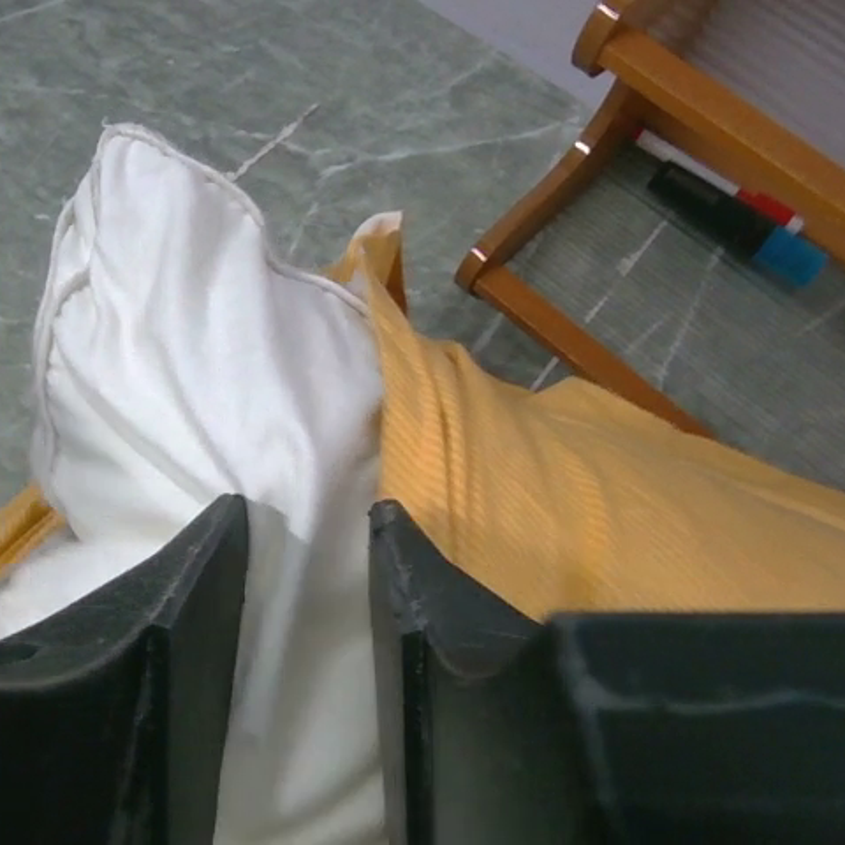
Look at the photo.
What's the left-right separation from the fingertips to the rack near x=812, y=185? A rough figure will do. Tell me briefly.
19 cm right to line up with the rack near x=812, y=185.

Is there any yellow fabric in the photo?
Yes, there is.

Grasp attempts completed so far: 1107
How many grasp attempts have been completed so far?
1107 grasp attempts

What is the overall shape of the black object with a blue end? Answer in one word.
Cylinder

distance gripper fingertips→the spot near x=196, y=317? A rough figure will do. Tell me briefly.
6 cm, roughly.

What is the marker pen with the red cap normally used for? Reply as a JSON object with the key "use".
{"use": "writing or drawing"}

